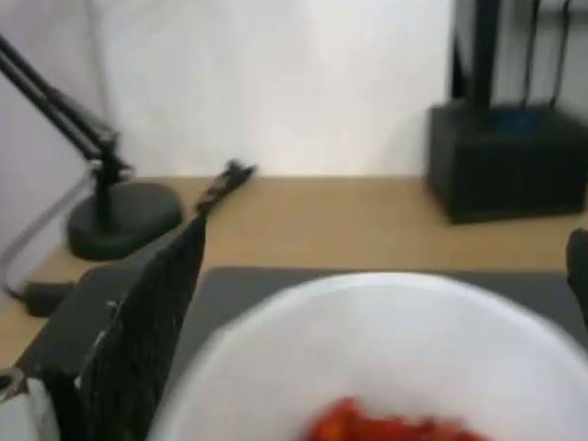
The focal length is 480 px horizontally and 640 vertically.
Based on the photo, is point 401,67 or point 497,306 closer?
point 497,306

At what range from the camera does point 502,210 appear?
59.1 centimetres

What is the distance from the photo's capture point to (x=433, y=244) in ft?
1.87

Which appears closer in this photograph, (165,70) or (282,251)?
(282,251)

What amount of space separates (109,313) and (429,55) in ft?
2.21

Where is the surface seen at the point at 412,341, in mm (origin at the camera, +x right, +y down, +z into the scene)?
(83, 63, 321)

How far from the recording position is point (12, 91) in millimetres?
738

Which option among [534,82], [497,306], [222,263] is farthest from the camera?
[534,82]

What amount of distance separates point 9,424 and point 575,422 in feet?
0.84

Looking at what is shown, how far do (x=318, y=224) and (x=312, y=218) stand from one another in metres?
0.02

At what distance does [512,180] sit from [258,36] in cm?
38.9

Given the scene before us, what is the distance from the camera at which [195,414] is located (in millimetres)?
265

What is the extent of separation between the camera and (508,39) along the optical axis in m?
2.63

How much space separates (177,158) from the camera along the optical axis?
0.78 m

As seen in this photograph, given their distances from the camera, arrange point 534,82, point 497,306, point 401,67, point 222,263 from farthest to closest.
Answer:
point 534,82
point 401,67
point 222,263
point 497,306

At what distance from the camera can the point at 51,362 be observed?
3.30 inches

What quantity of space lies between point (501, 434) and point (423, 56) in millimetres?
505

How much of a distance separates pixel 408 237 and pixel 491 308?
30.1 centimetres

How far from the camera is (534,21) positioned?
2.51 metres

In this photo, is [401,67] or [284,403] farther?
[401,67]

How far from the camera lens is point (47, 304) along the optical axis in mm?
509

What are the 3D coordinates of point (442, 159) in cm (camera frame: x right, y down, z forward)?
(19.7, -6.1, 61.2)

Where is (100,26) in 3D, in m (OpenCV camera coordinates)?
(-0.279, -0.211, 0.733)
